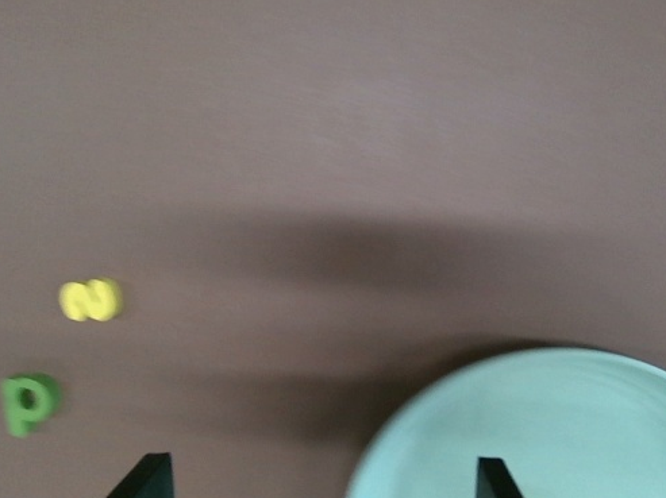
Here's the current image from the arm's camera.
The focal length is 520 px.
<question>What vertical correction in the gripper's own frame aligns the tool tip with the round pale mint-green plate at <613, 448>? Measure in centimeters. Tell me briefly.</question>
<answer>Move 3.2 centimeters down.</answer>
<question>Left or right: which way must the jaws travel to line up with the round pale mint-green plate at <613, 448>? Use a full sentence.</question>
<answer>To center on the round pale mint-green plate at <613, 448>, the arm must translate right.</answer>
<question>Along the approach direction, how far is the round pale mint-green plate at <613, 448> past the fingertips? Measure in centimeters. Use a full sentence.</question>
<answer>The forward distance from the fingertips along the gripper's pointing direction to the round pale mint-green plate at <613, 448> is 8.5 centimeters.</answer>
